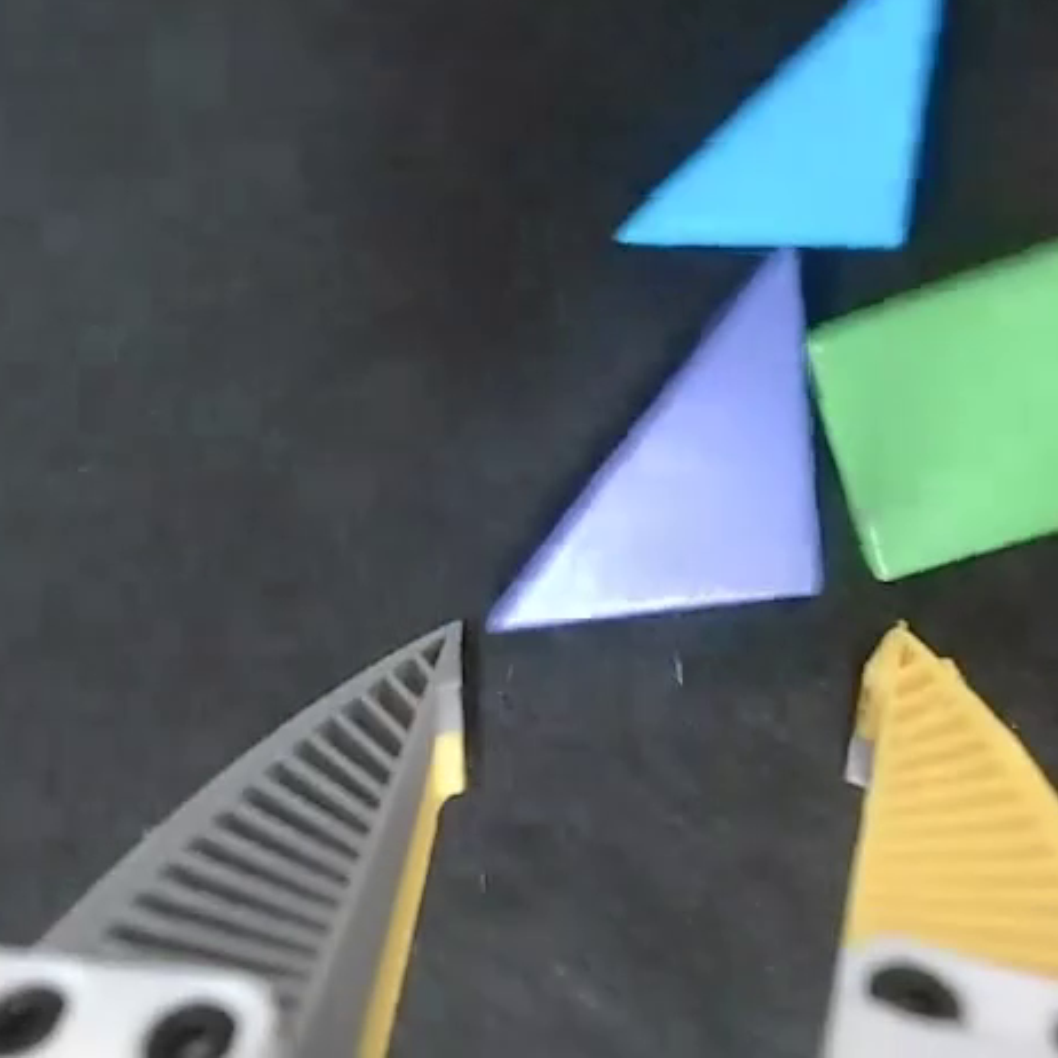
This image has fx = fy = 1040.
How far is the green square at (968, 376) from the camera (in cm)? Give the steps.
Physical span ≈ 3.5 cm
Edge pixels: (942, 283), (1017, 544)
Apparent span = sqrt((1017 - 942)^2 + (544 - 283)^2) = 272 px
Depth = focal length * physical span / apparent span = 1040 * 3.5 / 272 = 13.4 cm
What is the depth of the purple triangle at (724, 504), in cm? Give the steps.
Physical span ≈ 3.3 cm
Edge pixels: (630, 432), (822, 581)
Apparent span = sqrt((822 - 630)^2 + (581 - 432)^2) = 243 px
Depth = focal length * physical span / apparent span = 1040 * 3.3 / 243 = 14.1 cm
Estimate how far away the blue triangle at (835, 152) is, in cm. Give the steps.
Physical span ≈ 2.4 cm
Edge pixels: (767, 83), (908, 227)
Apparent span = sqrt((908 - 767)^2 + (227 - 83)^2) = 202 px
Depth = focal length * physical span / apparent span = 1040 * 2.4 / 202 = 12.4 cm
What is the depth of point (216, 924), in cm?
8.3
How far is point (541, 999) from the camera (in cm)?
18.2
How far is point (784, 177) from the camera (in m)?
0.124
